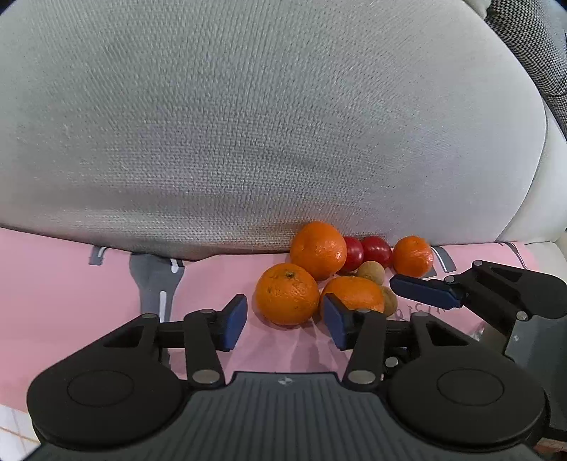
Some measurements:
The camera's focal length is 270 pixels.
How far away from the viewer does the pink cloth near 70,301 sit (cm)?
Estimated at 12.5 cm.
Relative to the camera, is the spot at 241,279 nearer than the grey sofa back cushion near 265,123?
no
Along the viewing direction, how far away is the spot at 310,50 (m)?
About 0.132 m from the camera.
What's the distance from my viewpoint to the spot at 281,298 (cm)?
The spot at 281,298 sits about 16.1 cm away.
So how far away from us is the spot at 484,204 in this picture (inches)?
11.0 in, roughly.
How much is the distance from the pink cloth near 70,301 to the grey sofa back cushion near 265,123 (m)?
I get 0.170 m.
